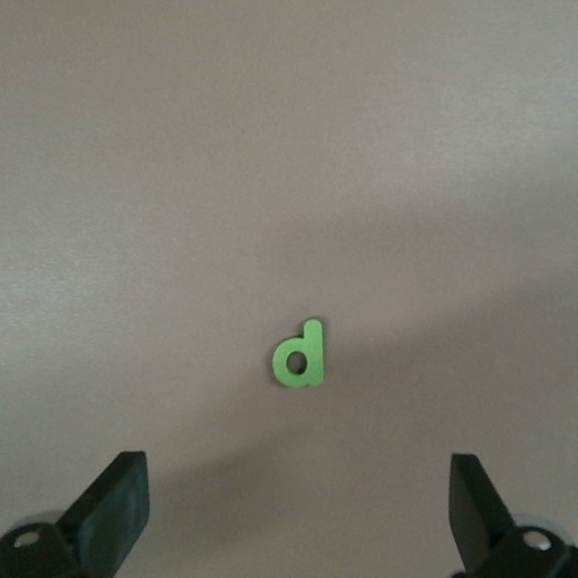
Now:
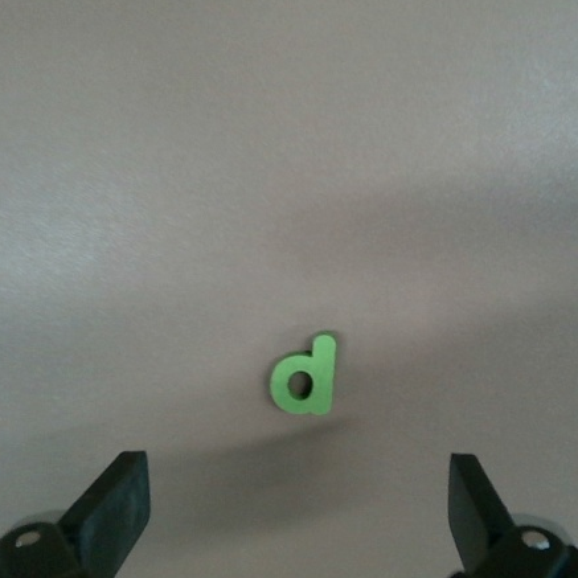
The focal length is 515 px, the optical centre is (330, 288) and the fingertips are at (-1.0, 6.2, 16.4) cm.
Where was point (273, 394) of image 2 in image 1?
[275, 371]
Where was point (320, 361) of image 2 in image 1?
[311, 342]
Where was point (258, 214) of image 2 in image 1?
[248, 229]
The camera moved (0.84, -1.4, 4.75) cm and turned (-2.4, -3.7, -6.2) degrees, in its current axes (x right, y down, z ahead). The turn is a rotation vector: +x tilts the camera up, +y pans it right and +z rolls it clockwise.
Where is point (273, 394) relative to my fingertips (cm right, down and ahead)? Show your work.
In image 1: (275, 371)
Lens distortion: small
With the camera's turn undone = (275, 371) rotated by (2.4, 3.7, 6.2) degrees = (301, 344)
Disparity in y = 344 - 394 = -50 px
Pixels from centre = 344 - 288 = 56 px
Depth = (focal length * move down - pixels from centre * move ahead) / disparity = (515 * (-1.4) - 56 * 4.75) / (-50) = (-721 - 266) / (-50) = -987 / (-50) = 19.7 cm
Right of the camera = (x - centre x) * depth / focal length = (273 - 330) * 19.7 / 515 = -2.2 cm
Down from the camera = (y - centre y) * depth / focal length = (394 - 288) * 19.7 / 515 = 4.1 cm
Offset = (right, down, depth) - fingertips = (-2.2, 4.1, 19.7) - (-1.0, 6.2, 16.4) = (-1.2, -2.1, 3.3) cm
Between the fingers? no
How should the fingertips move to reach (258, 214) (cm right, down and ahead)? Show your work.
In image 1: (248, 229)
Lens distortion: small
With the camera's turn undone = (248, 229) rotated by (2.4, 3.7, 6.2) degrees = (289, 201)
Disparity in x = 289 - 258 = 31 px
Pixels from centre = 289 - 330 = -41 px
Depth = (focal length * move right - pixels from centre * move ahead) / disparity = (515 * 0.84 - (-41) * 4.75) / 31 = (432.6 - (-194.75)) / 31 = 627.35 / 31 = 20.2 cm
Right of the camera = (x - centre x) * depth / focal length = (258 - 330) * 20.2 / 515 = -2.8 cm
Down from the camera = (y - centre y) * depth / focal length = (214 - 288) * 20.2 / 515 = -2.9 cm
Offset = (right, down, depth) - fingertips = (-2.8, -2.9, 20.2) - (-1.0, 6.2, 16.4) = (-1.8, -9.1, 3.8) cm
Between the fingers? no
